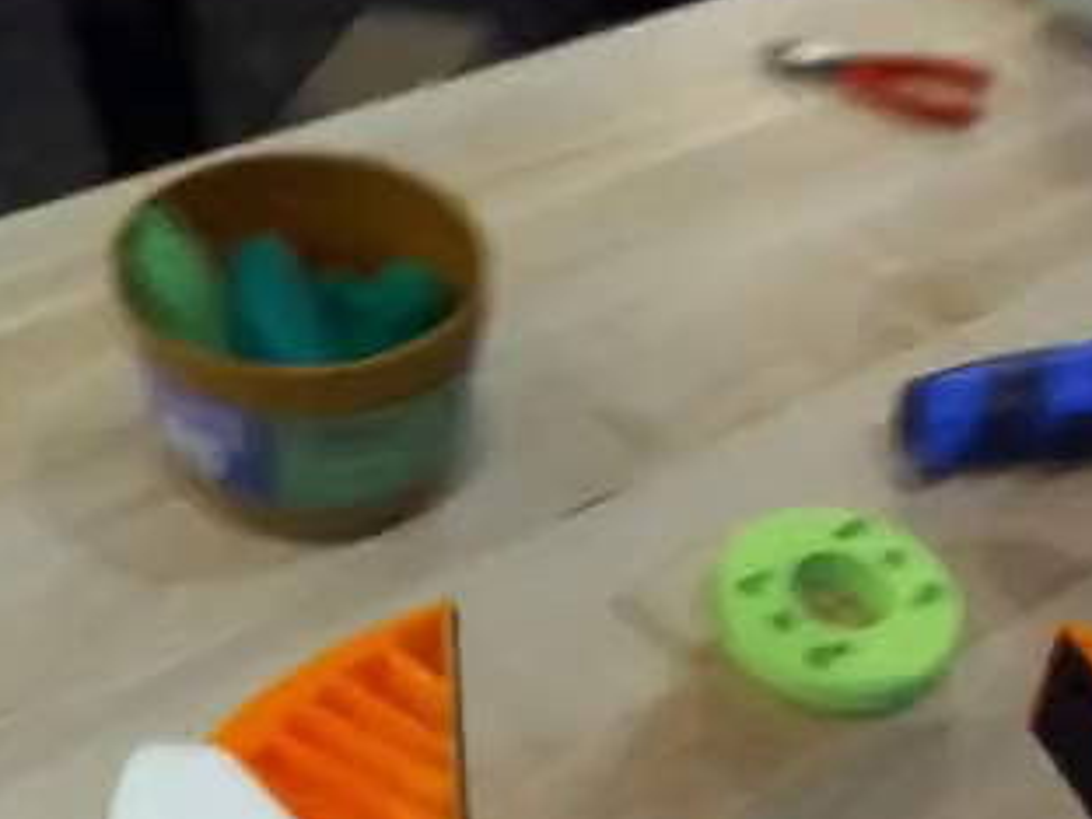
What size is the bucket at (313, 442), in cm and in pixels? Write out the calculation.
True size ≈ 15.5 cm
Edge pixels: (299, 155), (299, 533)
Size in pixels = 533 − 155 = 378 px
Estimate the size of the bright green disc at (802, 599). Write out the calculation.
True size ≈ 8.6 cm
Edge pixels: (720, 572), (952, 650)
Size in pixels = √((952 − 720)² + (650 − 572)²) = 245 px
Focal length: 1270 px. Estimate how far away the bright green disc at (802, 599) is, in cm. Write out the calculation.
Depth = focal length × true size / size in pixels = 1270 × 8.6 / 245 = 44.6 cm
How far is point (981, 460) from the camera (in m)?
0.54
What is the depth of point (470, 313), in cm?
44.6
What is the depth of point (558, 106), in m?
0.73
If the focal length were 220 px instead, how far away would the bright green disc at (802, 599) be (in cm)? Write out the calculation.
Depth = focal length × true size / size in pixels = 220 × 8.6 / 245 = 7.7 cm
